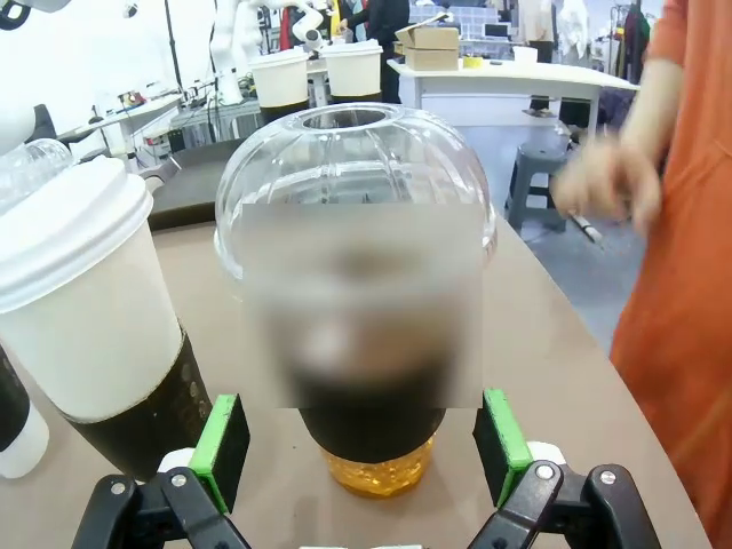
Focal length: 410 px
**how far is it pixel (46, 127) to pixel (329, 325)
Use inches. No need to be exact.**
127

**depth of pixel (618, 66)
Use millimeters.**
3691

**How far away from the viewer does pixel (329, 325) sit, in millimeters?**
106

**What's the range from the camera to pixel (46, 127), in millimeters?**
2123

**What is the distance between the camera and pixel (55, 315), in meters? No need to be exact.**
0.10

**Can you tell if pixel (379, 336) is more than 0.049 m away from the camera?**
Yes.

